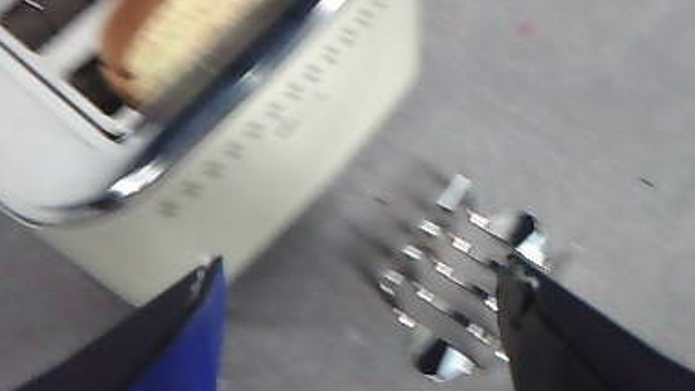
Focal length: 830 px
Is it a move to the right to line the TCP up with the toaster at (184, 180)?
Nope.
How much farther forward along the tool axis is the toaster than the fingertips? Answer in mm. Digits only.
235
